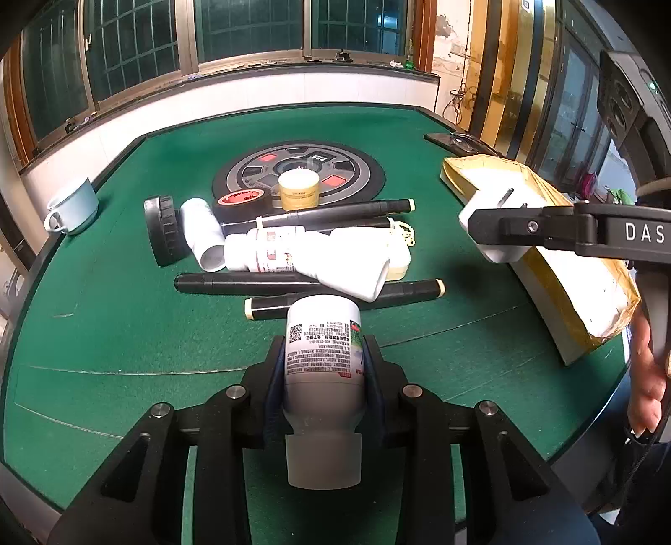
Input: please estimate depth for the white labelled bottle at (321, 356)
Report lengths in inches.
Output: 3.5 inches
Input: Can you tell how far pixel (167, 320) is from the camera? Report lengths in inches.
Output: 6.7 inches
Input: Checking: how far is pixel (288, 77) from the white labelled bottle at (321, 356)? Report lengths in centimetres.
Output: 135.3 centimetres
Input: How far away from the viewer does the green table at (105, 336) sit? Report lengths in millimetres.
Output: 154 millimetres
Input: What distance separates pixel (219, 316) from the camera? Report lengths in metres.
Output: 0.174 metres
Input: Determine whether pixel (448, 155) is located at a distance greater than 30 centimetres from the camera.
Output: yes
